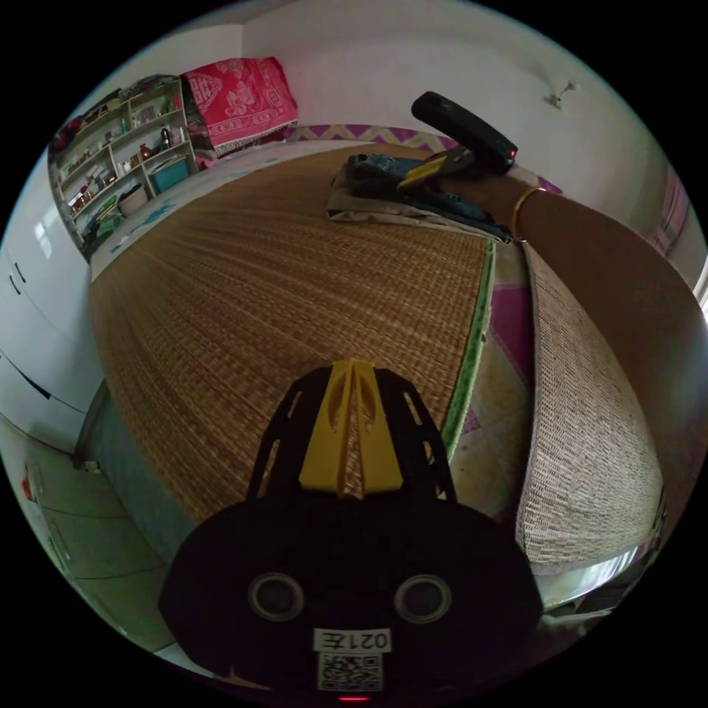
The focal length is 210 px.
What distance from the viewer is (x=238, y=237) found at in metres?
0.333

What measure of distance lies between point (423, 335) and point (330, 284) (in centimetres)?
14.1

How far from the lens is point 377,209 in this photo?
33.2 centimetres

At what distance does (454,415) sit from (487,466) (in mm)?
78

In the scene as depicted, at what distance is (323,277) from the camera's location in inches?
10.94

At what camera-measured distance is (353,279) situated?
27.8 centimetres

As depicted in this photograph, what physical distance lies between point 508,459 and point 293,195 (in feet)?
2.244

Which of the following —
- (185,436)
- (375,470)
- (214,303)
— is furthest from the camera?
(214,303)

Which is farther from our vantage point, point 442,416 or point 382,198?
point 382,198

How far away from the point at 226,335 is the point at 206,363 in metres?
0.044

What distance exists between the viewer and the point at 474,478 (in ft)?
0.620

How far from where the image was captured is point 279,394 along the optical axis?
0.204 meters

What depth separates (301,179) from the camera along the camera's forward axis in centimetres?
49.2

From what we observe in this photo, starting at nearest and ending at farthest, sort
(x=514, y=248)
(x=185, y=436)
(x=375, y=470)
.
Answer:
(x=375, y=470) < (x=185, y=436) < (x=514, y=248)

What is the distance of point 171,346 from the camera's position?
0.737 ft

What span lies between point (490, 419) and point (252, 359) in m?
0.292

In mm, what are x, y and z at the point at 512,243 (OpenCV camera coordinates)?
(422, -317, 419)

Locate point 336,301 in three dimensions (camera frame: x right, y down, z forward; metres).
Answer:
(-0.027, -0.076, 0.260)

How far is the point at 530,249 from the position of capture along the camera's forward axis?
40.9 cm

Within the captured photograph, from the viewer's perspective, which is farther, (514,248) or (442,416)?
(514,248)

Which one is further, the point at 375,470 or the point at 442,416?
the point at 442,416

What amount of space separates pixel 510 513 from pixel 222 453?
32.7 centimetres

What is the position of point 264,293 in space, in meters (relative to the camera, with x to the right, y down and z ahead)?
(-0.129, -0.091, 0.261)
